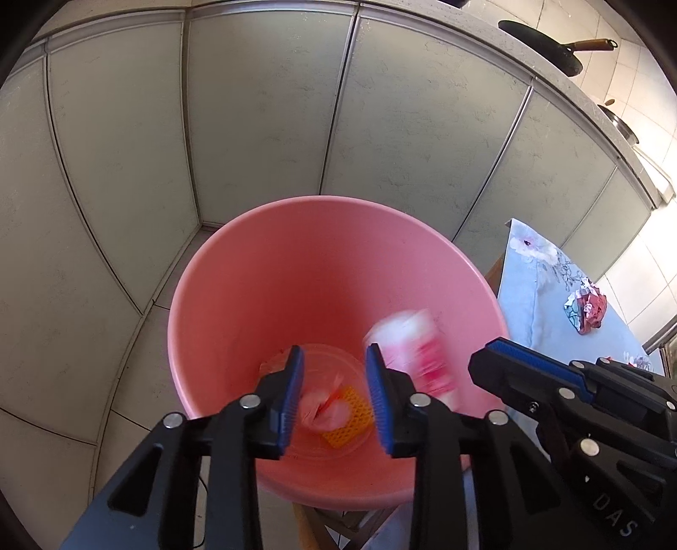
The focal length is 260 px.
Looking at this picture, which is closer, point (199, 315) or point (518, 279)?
point (199, 315)

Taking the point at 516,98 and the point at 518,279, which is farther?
the point at 516,98

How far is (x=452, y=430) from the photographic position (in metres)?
0.062

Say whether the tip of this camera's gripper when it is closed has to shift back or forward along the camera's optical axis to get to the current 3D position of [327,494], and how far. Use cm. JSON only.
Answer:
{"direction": "back", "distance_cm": 4.5}

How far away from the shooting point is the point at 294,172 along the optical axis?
0.603m

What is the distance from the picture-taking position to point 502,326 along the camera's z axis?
0.159 meters

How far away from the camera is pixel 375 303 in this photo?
0.289 metres

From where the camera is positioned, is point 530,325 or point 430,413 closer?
point 430,413

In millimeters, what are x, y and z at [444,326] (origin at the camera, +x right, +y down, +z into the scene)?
(98, 36, 223)

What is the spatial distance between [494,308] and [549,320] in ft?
0.318

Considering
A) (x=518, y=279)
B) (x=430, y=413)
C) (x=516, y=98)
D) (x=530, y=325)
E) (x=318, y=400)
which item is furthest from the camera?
(x=516, y=98)

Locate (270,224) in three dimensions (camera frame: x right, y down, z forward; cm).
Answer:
(-5.3, -5.0, 19.9)

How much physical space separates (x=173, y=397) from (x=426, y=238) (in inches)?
23.75

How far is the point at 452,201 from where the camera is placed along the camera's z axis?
1.980 feet

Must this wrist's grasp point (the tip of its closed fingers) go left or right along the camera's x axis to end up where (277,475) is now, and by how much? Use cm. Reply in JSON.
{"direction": "left", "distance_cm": 2.6}

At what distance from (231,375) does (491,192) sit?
0.684 metres

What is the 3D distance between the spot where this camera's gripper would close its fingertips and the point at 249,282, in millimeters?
116

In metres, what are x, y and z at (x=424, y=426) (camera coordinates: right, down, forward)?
(0.026, 0.042, 0.067)

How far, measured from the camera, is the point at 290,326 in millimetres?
317

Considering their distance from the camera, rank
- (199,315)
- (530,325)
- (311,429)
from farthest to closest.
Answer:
(311,429)
(530,325)
(199,315)

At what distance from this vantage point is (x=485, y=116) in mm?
411

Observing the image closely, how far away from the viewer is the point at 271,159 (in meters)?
0.577

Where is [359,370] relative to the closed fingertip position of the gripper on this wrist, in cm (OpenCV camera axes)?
(3.0, 7.7, 20.6)

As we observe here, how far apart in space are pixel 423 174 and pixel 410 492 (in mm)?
623

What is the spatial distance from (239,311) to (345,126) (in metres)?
0.479

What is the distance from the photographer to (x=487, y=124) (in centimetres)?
42.3

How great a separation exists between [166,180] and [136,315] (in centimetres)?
34.4
